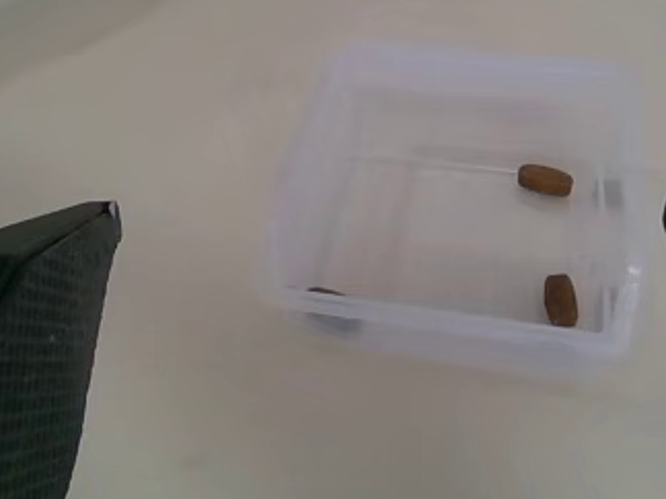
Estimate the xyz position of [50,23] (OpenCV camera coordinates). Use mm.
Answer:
(-136, -108, 377)

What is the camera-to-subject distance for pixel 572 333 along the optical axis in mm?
219

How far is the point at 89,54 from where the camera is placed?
0.36 m

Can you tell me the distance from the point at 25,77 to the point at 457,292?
0.706 ft

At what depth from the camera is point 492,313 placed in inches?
9.81

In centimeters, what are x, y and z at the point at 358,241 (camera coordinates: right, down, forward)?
(0.8, -0.3, 27.1)

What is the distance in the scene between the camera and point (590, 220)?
27.5 cm

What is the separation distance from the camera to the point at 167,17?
377mm

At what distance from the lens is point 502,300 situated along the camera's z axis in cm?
25.2

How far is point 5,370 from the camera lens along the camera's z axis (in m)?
0.07

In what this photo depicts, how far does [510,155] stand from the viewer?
0.979 ft

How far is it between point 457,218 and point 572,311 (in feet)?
0.18

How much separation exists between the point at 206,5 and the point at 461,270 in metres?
0.20

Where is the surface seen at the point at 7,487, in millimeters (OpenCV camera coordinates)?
(-27, 20, 70)

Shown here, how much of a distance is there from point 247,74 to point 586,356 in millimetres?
186

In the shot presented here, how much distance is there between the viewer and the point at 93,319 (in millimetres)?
93
